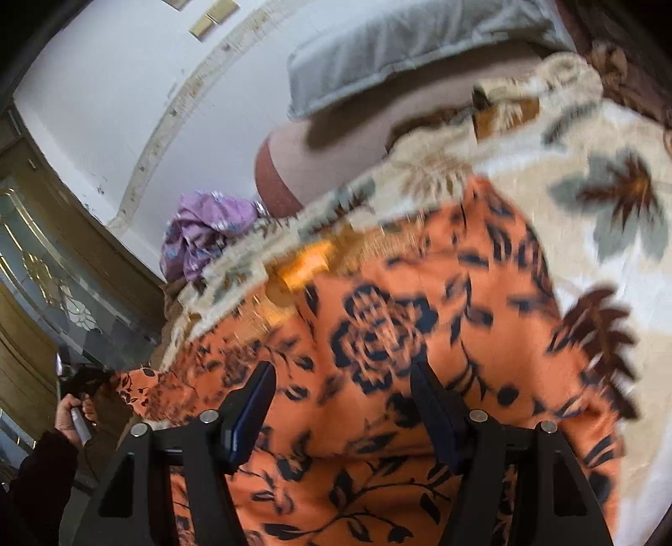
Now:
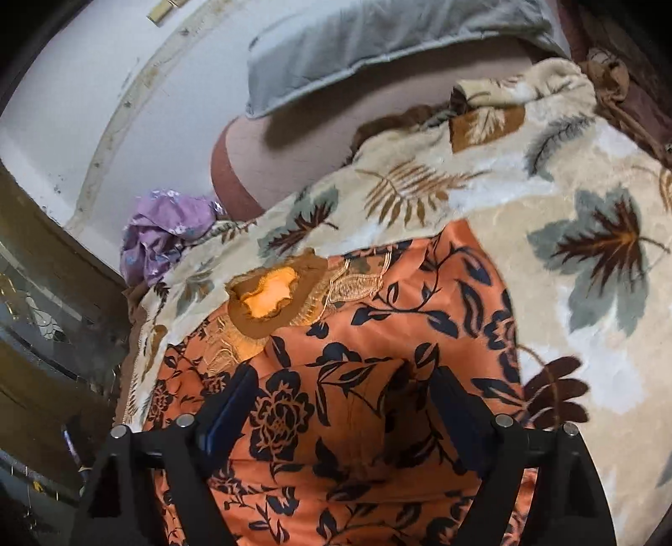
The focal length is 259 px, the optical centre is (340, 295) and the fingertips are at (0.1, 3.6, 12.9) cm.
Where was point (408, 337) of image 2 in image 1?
[440, 273]
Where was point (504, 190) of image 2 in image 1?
[523, 157]
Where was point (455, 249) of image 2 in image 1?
[479, 198]
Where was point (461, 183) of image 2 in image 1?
[484, 159]
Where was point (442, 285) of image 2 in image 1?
[470, 229]
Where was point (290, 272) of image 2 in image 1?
[327, 244]
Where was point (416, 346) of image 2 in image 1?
[448, 282]
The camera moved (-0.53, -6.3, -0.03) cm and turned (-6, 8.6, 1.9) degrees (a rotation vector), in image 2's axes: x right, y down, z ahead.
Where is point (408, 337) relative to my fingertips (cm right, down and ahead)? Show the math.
Match in image 1: (440, 273)
Lens distortion: small
With the camera's turn undone = (440, 273) rotated by (6, -8.6, -1.9) degrees = (397, 244)
Disparity in y = 244 - 337 = -93 px
Pixels from centre = 244 - 295 = -51 px
Depth = (focal length × move down - pixels from centre × move ahead) / disparity = (259 × (-6.3) - (-51) × (-0.03)) / (-93) = (-1631.7 - 1.53) / (-93) = -1633.23 / (-93) = 17.6 cm
Right of the camera = (x - centre x) × depth / focal length = (408 - 340) × 17.6 / 259 = 4.6 cm
Down from the camera = (y - centre y) × depth / focal length = (337 - 295) × 17.6 / 259 = 2.9 cm
Offset = (right, down, depth) - fingertips = (4.6, 2.9, 17.6) - (0.1, 3.6, 12.9) = (4.5, -0.7, 4.7) cm
Between the fingers? no
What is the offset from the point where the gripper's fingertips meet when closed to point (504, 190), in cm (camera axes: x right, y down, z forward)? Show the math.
Match in image 1: (523, 157)
Lens distortion: too large to triangulate
Depth ≈ 19.2 cm
Right of the camera ≈ 15.3 cm
Down from the camera ≈ -9.9 cm
Offset = (right, down, depth) - fingertips = (15.3, -9.9, 19.2) - (0.1, 3.6, 12.9) = (15.2, -13.5, 6.3) cm
Between the fingers? no
